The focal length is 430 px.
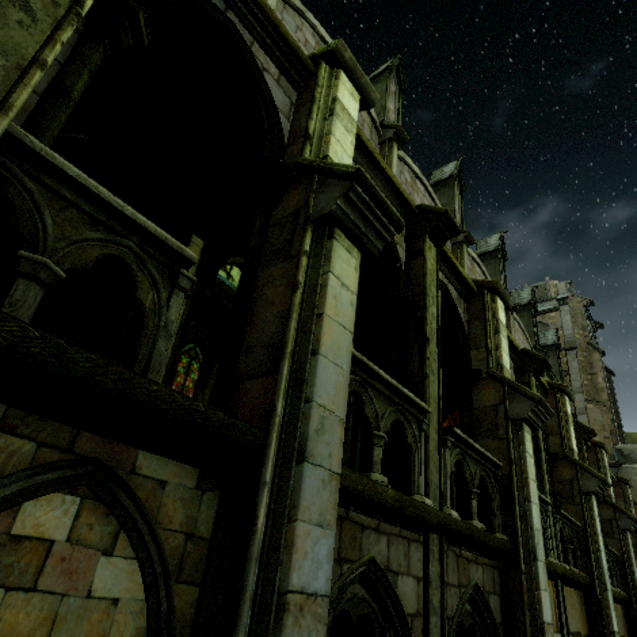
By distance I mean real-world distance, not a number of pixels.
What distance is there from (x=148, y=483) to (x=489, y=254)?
1005 inches

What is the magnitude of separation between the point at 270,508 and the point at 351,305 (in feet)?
6.92

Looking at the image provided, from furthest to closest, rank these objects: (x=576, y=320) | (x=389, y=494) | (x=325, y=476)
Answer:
(x=576, y=320), (x=389, y=494), (x=325, y=476)

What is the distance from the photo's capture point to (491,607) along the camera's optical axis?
6.26 metres

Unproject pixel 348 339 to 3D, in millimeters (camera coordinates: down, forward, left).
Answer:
(216, 4148, -284)

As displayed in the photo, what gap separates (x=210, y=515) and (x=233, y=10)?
5.80 meters

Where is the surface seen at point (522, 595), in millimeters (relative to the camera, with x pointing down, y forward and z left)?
(4331, 6567, -3169)

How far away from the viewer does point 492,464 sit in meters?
7.58

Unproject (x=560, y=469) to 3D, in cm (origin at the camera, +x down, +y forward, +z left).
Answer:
(443, 1260, -700)

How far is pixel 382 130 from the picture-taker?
52.9 ft

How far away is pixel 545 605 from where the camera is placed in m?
6.75

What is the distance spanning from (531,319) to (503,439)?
22723 millimetres

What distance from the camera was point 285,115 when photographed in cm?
599

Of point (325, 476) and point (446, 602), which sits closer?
point (325, 476)

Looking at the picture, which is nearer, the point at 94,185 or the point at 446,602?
the point at 94,185

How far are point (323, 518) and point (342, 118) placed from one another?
4.90 meters

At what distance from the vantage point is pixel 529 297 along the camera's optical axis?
29.4 metres

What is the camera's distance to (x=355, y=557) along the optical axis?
4.16 meters

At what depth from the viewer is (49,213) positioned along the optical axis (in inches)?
113

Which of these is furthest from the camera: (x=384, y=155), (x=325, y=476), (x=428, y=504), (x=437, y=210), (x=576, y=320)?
(x=576, y=320)

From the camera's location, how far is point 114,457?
8.67 feet

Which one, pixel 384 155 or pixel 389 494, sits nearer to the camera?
pixel 389 494

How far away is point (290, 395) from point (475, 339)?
7.07m
